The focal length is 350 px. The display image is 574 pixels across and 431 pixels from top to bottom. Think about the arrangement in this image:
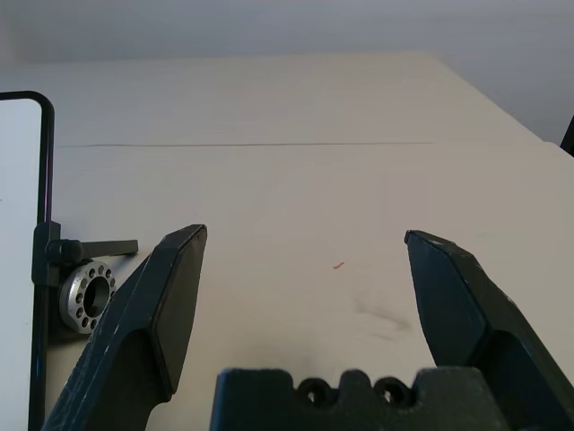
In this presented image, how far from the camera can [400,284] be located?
0.236m

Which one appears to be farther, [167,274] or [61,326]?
[61,326]

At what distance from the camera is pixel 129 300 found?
0.262ft

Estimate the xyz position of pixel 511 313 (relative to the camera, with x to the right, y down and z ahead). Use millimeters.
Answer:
(51, 22, 77)

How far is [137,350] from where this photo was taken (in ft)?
0.246

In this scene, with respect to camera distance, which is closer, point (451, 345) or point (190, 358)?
point (451, 345)

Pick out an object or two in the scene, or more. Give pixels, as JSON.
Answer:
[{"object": "side knob", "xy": [85, 291]}]

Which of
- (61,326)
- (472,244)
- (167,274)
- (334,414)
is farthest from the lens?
(472,244)

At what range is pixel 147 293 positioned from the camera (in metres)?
0.082

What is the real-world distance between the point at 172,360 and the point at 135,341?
0.052 ft

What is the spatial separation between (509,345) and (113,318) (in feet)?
0.276

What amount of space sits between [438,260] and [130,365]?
0.082m

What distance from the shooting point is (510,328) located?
74mm

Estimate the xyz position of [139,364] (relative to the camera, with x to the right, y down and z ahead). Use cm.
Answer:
(-3.1, 3.2, 7.6)

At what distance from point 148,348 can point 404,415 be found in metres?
0.054

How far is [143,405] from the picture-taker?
0.078m

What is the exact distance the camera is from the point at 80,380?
0.208 feet

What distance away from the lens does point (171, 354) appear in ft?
0.281
